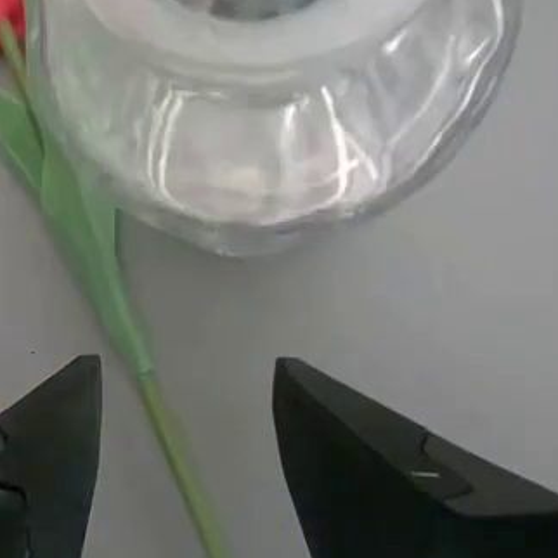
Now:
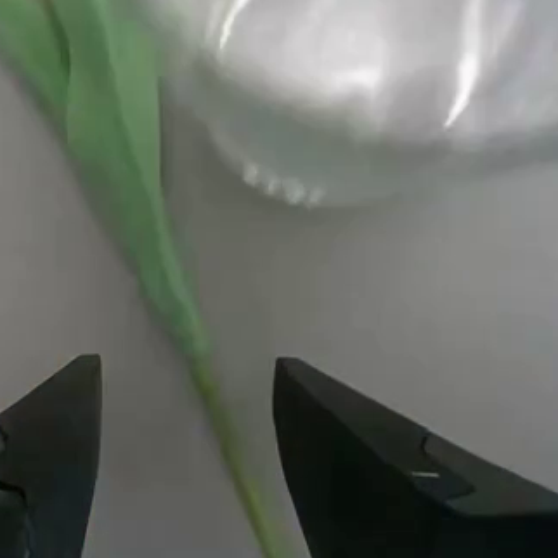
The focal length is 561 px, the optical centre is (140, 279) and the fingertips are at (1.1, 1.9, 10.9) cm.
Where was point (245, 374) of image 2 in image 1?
[186, 393]
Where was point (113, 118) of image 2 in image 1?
[76, 198]
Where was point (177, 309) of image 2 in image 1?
[125, 336]
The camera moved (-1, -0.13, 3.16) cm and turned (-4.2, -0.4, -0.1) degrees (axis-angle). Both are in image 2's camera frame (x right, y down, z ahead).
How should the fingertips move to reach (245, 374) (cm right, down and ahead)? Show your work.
In image 1: (186, 393)
Lens distortion: small
Without the rotation = (186, 393) rotated by (4.2, 0.4, 0.1) degrees = (189, 351)
Shift in x = 189 - 245 = -56 px
Pixels from centre = 189 - 140 = 49 px
Depth = (focal length * move right - pixels from centre * move ahead) / shift = (561 * (-1) - 49 * 3.16) / (-56) = (-561 - 154.84) / (-56) = -715.84 / (-56) = 12.8 cm
Right of the camera = (x - centre x) * depth / focal length = (245 - 140) * 12.8 / 561 = 2.4 cm
Down from the camera = (y - centre y) * depth / focal length = (374 - 279) * 12.8 / 561 = 2.2 cm
From the fingertips = (right, down, depth) - fingertips = (2.4, 2.2, 12.8) - (1.1, 1.9, 10.9) = (1.3, 0.3, 1.9) cm
If I closed now, would that point be between the fingertips? no
